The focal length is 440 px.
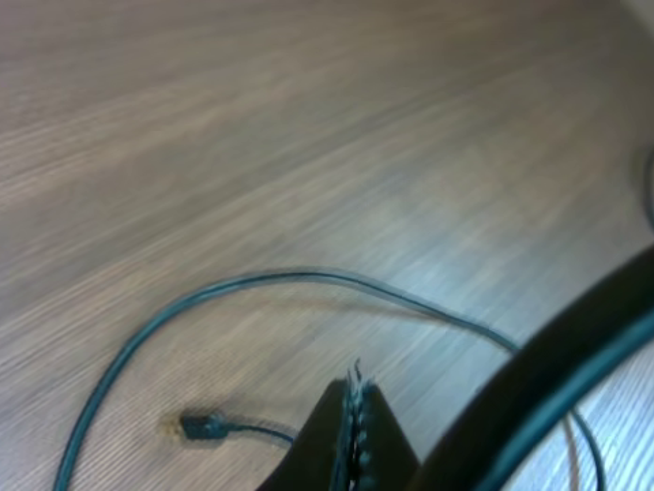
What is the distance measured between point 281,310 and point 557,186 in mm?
293

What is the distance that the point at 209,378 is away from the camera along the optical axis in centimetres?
24.0

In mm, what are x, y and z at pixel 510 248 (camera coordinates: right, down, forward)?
(149, 3, 348)

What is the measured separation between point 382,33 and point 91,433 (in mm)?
369

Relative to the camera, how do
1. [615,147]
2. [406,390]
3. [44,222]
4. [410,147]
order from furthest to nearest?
1. [615,147]
2. [410,147]
3. [406,390]
4. [44,222]

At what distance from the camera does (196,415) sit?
231mm

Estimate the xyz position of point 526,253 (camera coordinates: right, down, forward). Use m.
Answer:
(0.165, 0.006, 0.354)

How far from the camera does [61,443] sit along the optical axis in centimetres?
21.0

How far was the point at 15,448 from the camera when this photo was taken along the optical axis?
0.204 m

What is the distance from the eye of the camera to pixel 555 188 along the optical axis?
0.396m

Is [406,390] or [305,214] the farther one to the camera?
[305,214]

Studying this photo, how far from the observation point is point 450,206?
344 millimetres

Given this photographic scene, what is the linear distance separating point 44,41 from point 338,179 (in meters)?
0.201

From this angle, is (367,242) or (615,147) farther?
(615,147)

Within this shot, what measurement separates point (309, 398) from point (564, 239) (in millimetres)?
268

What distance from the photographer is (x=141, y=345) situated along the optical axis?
23.5 centimetres

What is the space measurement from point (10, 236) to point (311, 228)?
0.163 meters

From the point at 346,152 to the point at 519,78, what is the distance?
242 mm

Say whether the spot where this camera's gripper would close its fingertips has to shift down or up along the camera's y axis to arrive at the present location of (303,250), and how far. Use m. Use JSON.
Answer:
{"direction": "up", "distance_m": 0.031}

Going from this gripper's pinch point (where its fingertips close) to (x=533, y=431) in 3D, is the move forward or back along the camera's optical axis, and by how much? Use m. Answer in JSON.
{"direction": "back", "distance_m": 0.052}

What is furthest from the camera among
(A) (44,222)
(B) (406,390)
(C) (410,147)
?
(C) (410,147)

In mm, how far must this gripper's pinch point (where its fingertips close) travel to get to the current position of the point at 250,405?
163

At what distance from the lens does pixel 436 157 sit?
1.177 ft

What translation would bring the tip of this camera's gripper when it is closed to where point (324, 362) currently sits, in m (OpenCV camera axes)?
(-0.007, 0.035, 0.169)

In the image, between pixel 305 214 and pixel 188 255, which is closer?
pixel 188 255

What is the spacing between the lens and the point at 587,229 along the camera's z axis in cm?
39.1

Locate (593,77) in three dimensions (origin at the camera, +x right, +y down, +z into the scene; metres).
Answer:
(0.316, -0.200, 0.498)
